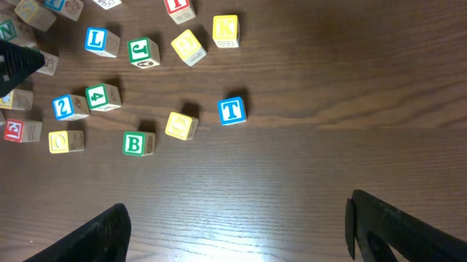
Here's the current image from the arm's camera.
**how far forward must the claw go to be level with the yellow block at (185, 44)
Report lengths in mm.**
245 mm ahead.

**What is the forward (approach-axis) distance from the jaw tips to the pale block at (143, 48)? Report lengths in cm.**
25.1 cm from the fingertips.

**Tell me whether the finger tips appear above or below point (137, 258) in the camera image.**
The finger tips appear above point (137, 258) in the camera image.

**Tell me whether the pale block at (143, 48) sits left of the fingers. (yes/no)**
Yes.

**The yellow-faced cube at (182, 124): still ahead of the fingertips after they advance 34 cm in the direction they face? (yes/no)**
No.

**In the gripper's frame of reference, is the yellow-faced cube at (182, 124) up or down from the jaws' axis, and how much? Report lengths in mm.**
Shift 47 mm down.

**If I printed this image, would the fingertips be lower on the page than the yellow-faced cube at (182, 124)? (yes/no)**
Yes.

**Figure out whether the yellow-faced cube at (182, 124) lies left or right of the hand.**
The yellow-faced cube at (182, 124)? left.

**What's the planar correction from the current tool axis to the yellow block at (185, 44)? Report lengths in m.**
It's 0.059 m left and 0.046 m up.

